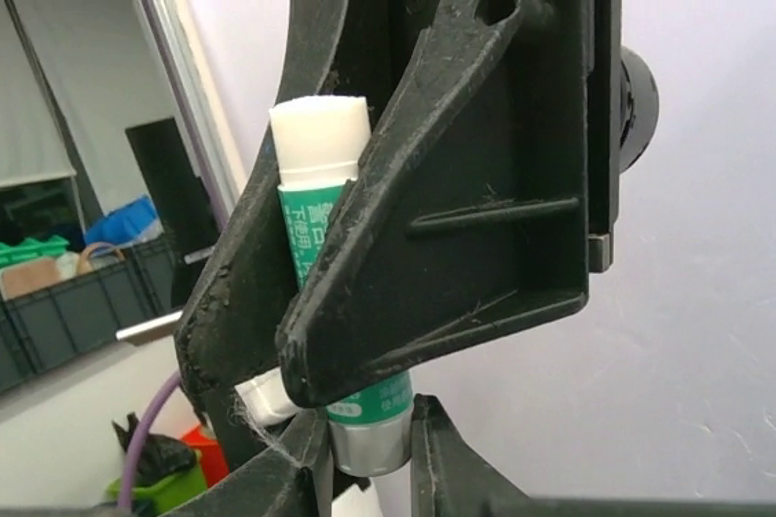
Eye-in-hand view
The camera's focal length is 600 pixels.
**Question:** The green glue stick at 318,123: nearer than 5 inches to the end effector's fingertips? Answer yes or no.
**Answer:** yes

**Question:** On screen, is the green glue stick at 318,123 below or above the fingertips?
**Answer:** above

